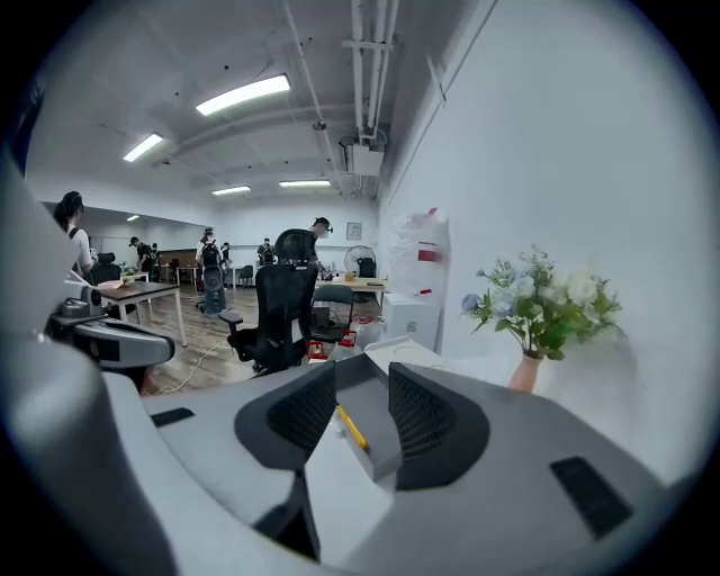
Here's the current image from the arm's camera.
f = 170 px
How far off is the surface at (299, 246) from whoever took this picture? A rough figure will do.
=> 1.0 metres
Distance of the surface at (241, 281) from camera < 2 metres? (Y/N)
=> N
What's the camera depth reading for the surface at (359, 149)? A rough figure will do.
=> 2.3 metres
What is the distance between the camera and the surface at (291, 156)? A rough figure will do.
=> 3.4 metres
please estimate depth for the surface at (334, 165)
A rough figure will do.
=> 3.2 metres
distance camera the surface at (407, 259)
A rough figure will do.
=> 0.9 metres
